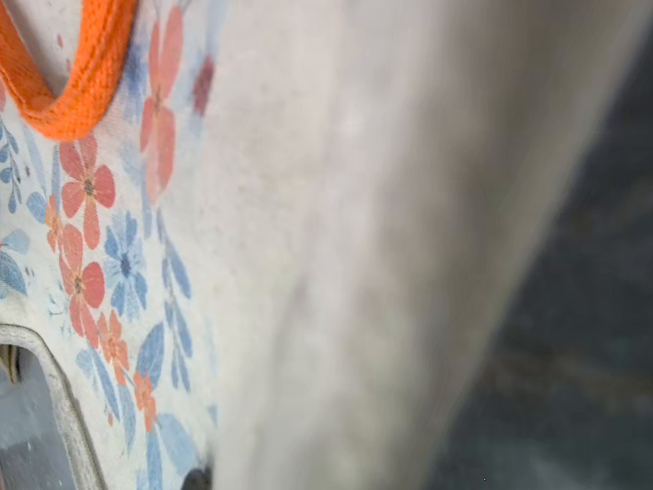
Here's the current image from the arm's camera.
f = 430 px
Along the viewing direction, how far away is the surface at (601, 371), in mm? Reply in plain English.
From the viewpoint of this photo, the surface at (601, 371) is 101mm away.
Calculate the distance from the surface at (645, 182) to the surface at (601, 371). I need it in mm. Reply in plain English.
The real-world distance between the surface at (645, 182) and the surface at (601, 371) is approximately 35mm.
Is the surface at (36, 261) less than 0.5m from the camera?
Yep
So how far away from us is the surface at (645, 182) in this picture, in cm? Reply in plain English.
Relative to the camera, the surface at (645, 182) sits at a depth of 9.5cm.
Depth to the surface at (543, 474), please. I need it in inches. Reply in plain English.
From the viewpoint of this photo, the surface at (543, 474) is 4.3in away.
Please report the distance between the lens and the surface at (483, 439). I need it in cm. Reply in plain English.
The distance from the camera to the surface at (483, 439) is 11.6cm.
